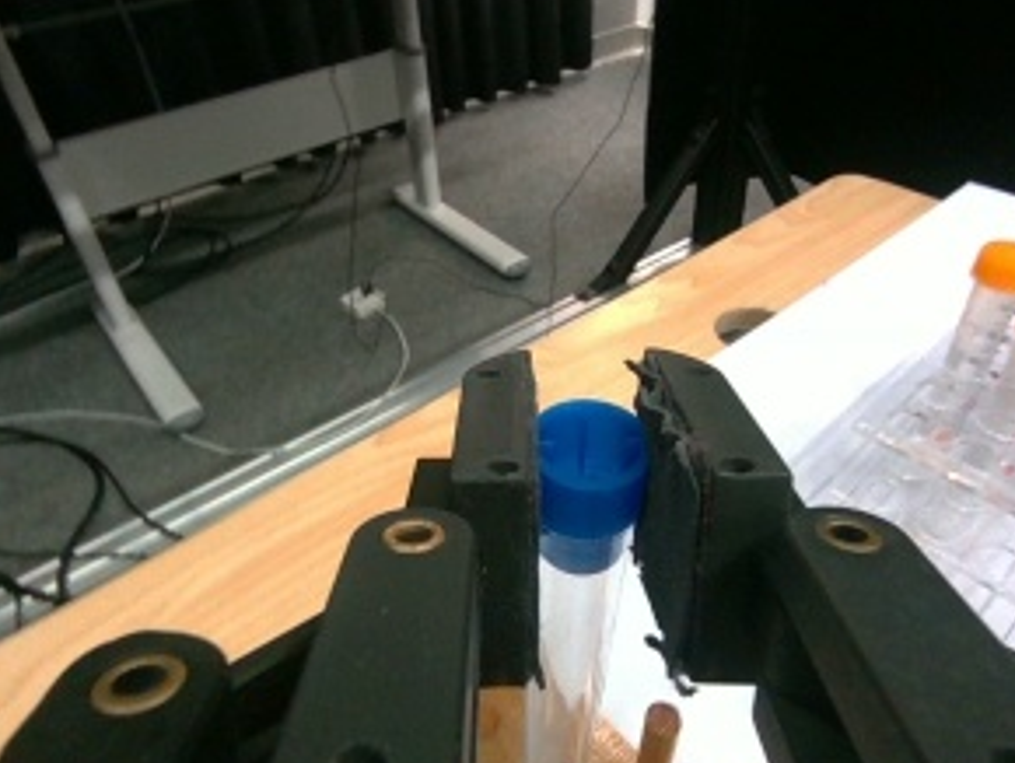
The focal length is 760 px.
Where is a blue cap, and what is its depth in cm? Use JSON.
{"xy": [593, 449], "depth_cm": 8.9}
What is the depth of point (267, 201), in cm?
201.2
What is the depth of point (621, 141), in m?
2.217
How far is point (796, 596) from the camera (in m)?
0.066
